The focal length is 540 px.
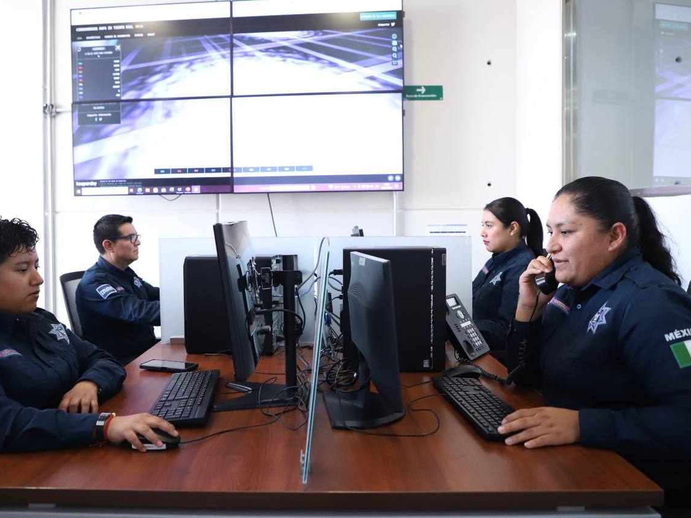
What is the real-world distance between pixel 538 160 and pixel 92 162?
9.63 feet

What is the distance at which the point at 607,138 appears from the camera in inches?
111

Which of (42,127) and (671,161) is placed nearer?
(671,161)

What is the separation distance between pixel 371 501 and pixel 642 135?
2.27m

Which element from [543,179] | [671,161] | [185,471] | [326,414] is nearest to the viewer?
[185,471]

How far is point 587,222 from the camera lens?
4.79 ft

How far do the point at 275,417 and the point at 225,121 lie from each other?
2.61 m

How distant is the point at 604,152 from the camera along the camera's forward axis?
2848 millimetres

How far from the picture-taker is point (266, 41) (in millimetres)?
3522

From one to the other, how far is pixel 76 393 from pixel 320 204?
95.9 inches

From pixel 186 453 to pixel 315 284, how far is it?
1.05m

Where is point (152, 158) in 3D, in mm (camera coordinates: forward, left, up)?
(3594, 1293, 671)

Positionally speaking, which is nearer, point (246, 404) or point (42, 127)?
point (246, 404)

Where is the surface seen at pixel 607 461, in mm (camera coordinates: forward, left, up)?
(1132, -542, -420)

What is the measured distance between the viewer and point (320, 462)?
3.68ft

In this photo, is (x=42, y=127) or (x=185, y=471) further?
(x=42, y=127)

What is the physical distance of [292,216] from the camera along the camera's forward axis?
3.75 metres

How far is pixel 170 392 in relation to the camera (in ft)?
4.96

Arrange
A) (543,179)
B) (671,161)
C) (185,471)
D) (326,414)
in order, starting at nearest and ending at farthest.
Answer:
(185,471) < (326,414) < (671,161) < (543,179)

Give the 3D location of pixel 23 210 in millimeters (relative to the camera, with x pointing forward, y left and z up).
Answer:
(3758, 2273, 341)

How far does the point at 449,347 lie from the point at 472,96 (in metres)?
2.18

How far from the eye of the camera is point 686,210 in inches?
86.3

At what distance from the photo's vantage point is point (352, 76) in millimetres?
3508
